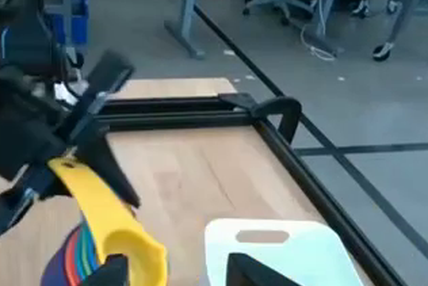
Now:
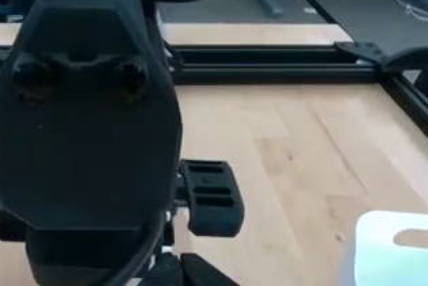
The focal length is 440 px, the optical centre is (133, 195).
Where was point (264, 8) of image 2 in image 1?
[188, 51]
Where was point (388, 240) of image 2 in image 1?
[231, 239]
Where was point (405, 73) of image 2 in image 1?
[269, 117]
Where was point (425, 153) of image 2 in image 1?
[280, 178]
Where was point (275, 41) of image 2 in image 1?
[173, 94]
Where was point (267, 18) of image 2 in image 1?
[191, 60]
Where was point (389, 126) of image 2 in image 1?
[256, 159]
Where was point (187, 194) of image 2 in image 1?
hidden
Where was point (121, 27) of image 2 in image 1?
moved
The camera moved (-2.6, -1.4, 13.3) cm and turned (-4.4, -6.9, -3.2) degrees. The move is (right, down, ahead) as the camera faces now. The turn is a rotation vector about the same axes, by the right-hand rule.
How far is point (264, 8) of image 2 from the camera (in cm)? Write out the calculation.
Same point in image 1: (188, 51)
Lens distortion: small
Without the rotation = (188, 51) rotated by (4.4, 6.9, 3.2) degrees = (255, 14)
Parallax in x = 255 - 264 = -9 px, too small to triangulate
Depth ≈ 284.6 cm
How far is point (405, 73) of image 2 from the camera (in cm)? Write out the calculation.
Same point in image 1: (269, 117)
Lens distortion: small
Without the rotation = (269, 117) rotated by (4.4, 6.9, 3.2) degrees = (338, 87)
Parallax in x = 338 - 405 = -67 px
Pixels from centre = 338 - 133 = 205 px
Depth = (focal length * move right - pixels from centre * move ahead) / parallax = (440 * (-2.6) - 205 * 13.3) / (-67) = (-1144 - 2726.5) / (-67) = -3870.5 / (-67) = 57.8 cm
